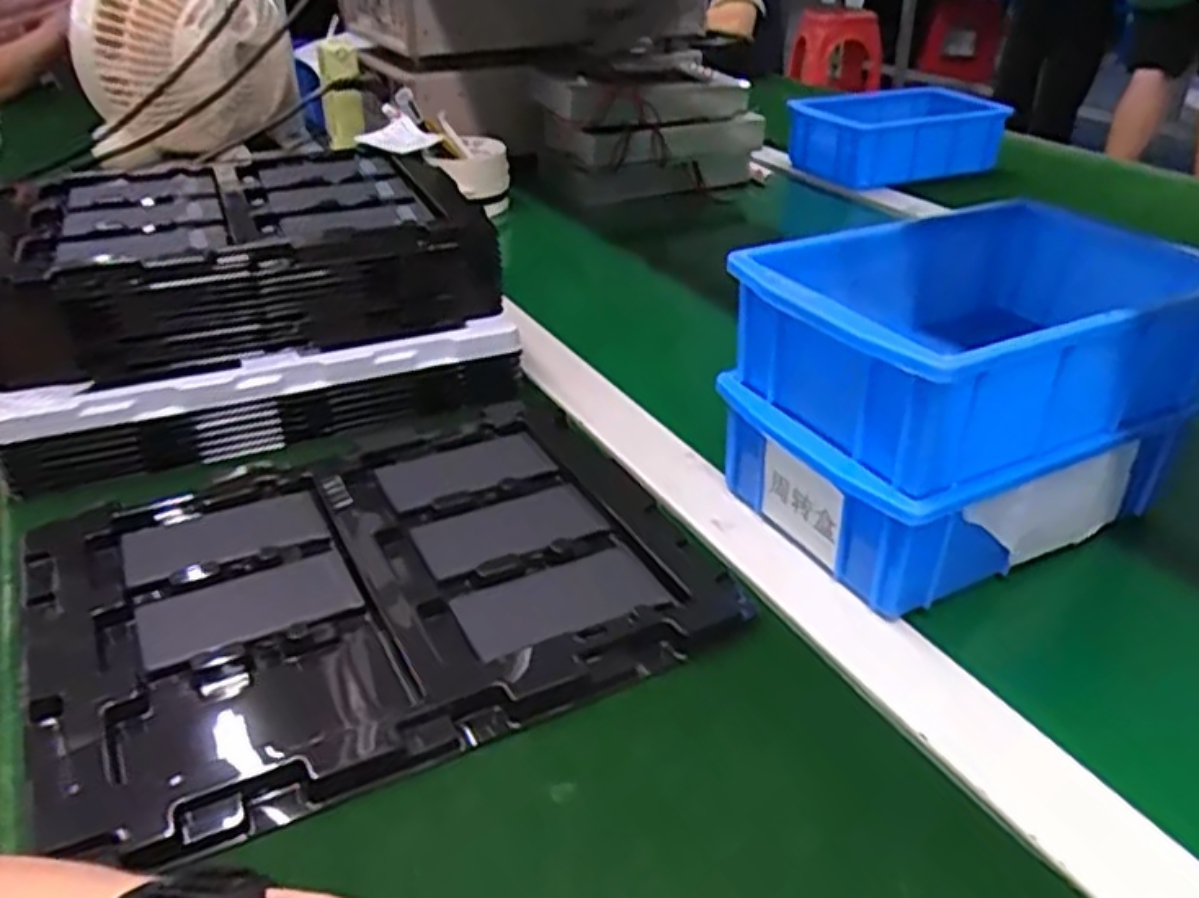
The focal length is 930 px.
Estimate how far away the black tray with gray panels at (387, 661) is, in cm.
42.0
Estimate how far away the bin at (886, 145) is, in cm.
98.7
